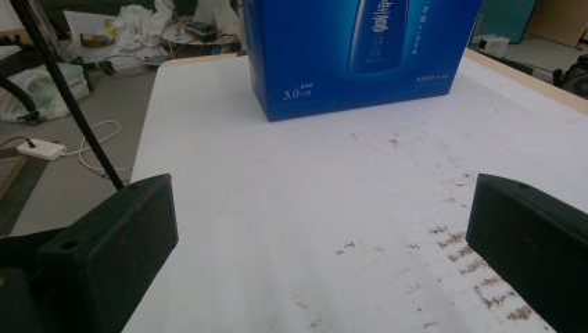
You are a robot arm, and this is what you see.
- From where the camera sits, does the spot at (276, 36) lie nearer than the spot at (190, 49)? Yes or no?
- yes
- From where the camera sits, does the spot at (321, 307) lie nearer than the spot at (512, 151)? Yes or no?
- yes
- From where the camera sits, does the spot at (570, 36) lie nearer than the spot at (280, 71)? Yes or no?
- no
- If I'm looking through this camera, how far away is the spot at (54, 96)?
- roughly 210 centimeters
